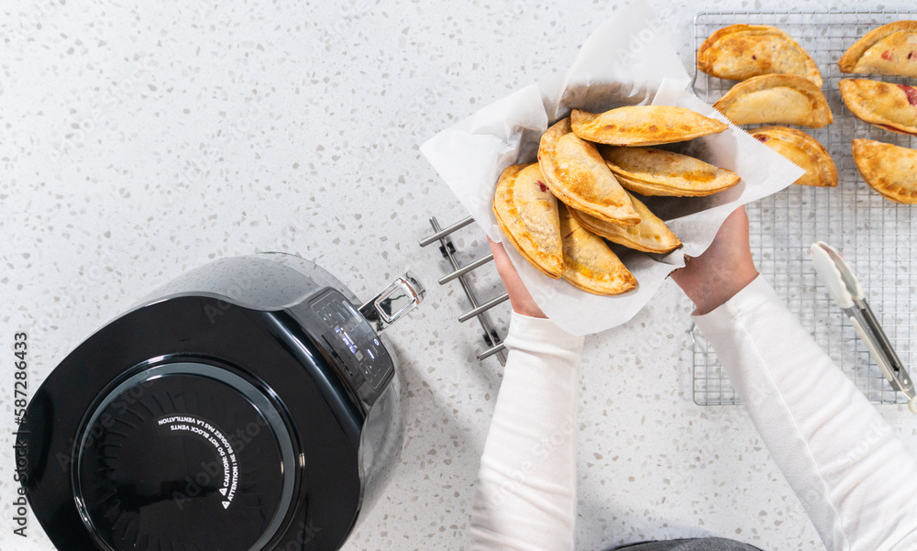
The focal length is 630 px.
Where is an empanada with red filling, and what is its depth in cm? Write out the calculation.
Position in the image: (530, 217)
Edges: (511, 166), (554, 278)
Size in pixels = sqrt((554 - 511)^2 + (278 - 166)^2) = 120 px
Actual size ≈ 9.8 cm
Distance = focal length * actual size / size in pixels = 630 * 9.8 / 120 = 51.5 cm
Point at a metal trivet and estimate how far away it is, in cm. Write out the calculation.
Position in the image: (469, 293)
Edges: (435, 218), (502, 363)
Size in pixels = sqrt((502 - 435)^2 + (363 - 218)^2) = 160 px
Actual size ≈ 18.3 cm
Distance = focal length * actual size / size in pixels = 630 * 18.3 / 160 = 72.1 cm
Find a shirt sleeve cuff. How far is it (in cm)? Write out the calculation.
Position in the image: (742, 301)
Edges: (695, 322), (772, 287)
Size in pixels = sqrt((772 - 695)^2 + (322 - 287)^2) = 85 px
Actual size ≈ 7.9 cm
Distance = focal length * actual size / size in pixels = 630 * 7.9 / 85 = 58.6 cm
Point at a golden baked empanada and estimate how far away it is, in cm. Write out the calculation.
Position in the image: (644, 126)
Edges: (572, 126), (728, 126)
Size in pixels = 728 - 572 = 156 px
Actual size ≈ 12.6 cm
Distance = focal length * actual size / size in pixels = 630 * 12.6 / 156 = 50.9 cm
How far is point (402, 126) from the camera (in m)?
0.736
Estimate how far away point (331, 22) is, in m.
0.731
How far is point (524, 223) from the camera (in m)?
0.515
